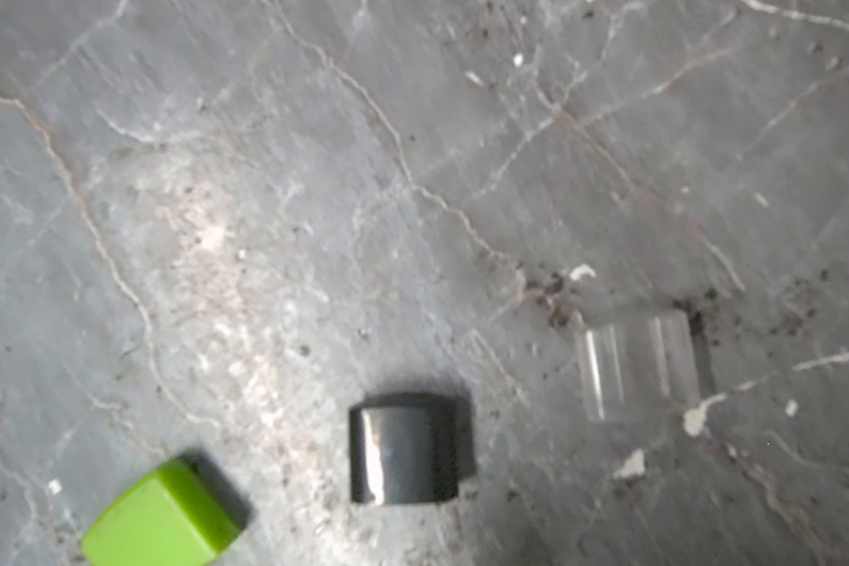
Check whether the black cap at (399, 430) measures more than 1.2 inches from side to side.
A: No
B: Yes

A

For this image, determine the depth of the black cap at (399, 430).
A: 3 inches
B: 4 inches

B

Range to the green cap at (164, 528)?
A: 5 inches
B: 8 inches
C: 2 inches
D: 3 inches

A

